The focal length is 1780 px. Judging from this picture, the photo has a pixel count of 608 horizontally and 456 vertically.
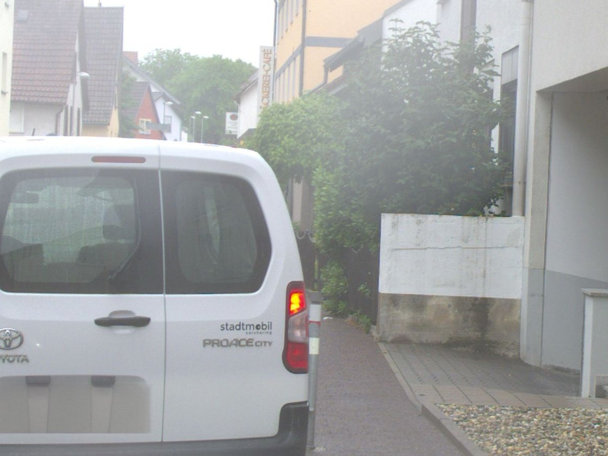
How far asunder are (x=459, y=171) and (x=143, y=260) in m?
11.7

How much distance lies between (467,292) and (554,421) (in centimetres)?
642

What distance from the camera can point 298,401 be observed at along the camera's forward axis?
25.4 feet

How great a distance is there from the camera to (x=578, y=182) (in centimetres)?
1836

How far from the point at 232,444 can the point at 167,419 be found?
328 mm

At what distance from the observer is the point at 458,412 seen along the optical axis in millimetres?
12744

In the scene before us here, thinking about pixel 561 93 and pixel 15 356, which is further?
pixel 561 93

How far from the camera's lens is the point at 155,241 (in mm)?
7608

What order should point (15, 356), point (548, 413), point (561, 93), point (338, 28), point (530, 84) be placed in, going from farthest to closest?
1. point (338, 28)
2. point (530, 84)
3. point (561, 93)
4. point (548, 413)
5. point (15, 356)

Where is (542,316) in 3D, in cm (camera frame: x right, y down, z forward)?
(247, 90, 1839)

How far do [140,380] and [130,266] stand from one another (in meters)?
0.48

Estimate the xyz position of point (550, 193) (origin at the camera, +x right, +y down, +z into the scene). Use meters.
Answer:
(2.53, -0.35, 18.34)

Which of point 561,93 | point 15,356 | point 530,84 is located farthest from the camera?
point 530,84

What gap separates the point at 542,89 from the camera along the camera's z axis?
18.8m

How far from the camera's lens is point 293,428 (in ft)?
25.4

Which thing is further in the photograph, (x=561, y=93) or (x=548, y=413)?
(x=561, y=93)

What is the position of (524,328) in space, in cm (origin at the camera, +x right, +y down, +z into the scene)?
(231, 104, 1867)

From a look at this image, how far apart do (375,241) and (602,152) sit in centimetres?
395

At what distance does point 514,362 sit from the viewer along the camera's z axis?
1849cm

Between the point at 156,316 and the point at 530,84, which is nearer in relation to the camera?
the point at 156,316

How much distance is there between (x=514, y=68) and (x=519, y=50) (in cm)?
50

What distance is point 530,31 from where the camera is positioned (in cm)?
2014

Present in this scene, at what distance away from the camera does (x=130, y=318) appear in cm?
747
